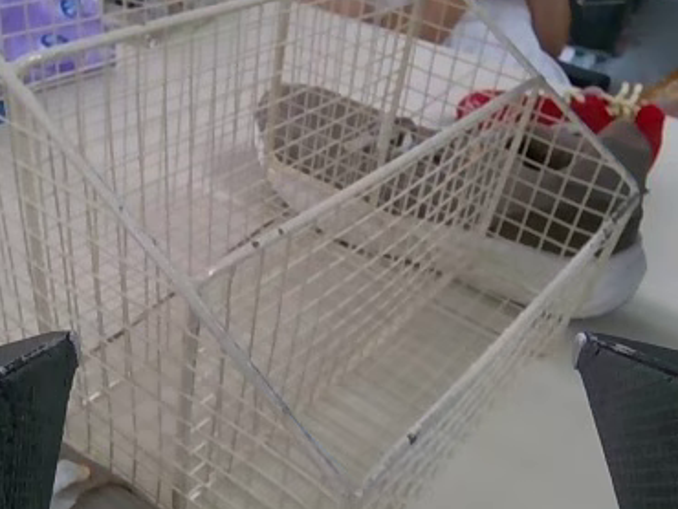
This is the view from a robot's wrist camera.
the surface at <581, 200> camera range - 385 millimeters.
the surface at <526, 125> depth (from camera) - 391 millimeters.
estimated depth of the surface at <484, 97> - 413 millimeters.
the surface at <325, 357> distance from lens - 380 millimeters.
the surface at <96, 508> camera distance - 232 millimeters.
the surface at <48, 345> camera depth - 86 millimeters.
